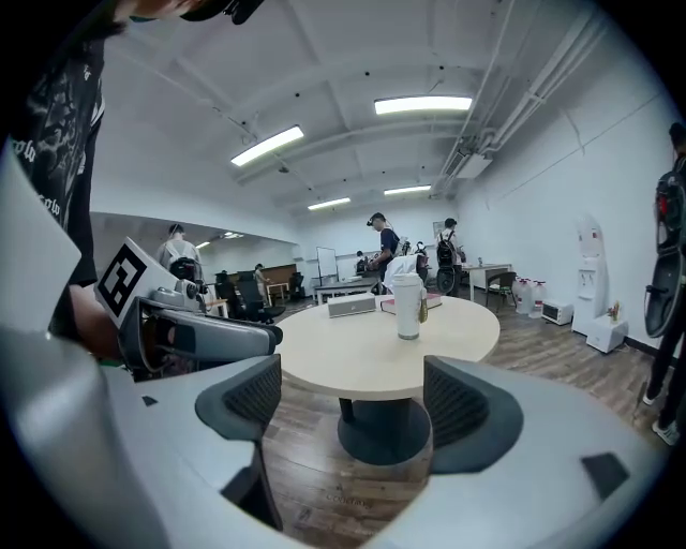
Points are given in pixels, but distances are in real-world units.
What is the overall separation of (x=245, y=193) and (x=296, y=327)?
469.6cm

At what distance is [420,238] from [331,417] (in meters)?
5.455

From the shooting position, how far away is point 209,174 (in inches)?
102.61

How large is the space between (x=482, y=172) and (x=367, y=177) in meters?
3.082

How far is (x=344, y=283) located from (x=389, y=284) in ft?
2.976

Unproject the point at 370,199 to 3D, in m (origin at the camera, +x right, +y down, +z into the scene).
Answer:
(0.794, -2.661, 5.167)

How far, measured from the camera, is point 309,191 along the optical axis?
15.198 feet

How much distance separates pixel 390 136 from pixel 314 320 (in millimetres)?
3530

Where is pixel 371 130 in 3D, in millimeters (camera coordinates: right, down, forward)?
(458, -2778, 2400)

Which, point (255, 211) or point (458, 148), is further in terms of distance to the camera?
point (255, 211)

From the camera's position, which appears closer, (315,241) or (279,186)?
(279,186)

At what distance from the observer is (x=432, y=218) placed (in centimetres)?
497.7

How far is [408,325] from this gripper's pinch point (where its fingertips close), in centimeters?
41.6

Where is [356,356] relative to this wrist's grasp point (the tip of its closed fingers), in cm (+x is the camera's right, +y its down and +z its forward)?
(3.3, 16.2, 31.2)

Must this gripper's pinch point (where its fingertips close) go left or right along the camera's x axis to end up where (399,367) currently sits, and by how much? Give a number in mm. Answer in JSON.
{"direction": "right", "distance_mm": 128}

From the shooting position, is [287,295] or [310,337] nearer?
[310,337]

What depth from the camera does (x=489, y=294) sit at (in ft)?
10.785

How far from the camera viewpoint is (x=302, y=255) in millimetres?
6059

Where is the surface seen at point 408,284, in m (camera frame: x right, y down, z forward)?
(0.176, 0.019, 0.443)

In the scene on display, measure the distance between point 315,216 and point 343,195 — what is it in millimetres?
1534

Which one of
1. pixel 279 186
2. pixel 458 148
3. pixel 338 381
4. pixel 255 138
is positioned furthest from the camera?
pixel 279 186

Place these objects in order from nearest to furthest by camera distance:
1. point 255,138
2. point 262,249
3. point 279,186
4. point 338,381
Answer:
point 338,381
point 255,138
point 279,186
point 262,249

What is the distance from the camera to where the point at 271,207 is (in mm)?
4746

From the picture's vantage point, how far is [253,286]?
8.699 ft

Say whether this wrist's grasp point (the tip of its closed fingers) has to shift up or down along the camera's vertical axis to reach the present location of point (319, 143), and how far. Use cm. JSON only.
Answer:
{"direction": "up", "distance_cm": 273.0}

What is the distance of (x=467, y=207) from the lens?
12.992 feet

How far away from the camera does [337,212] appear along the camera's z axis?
5.659m
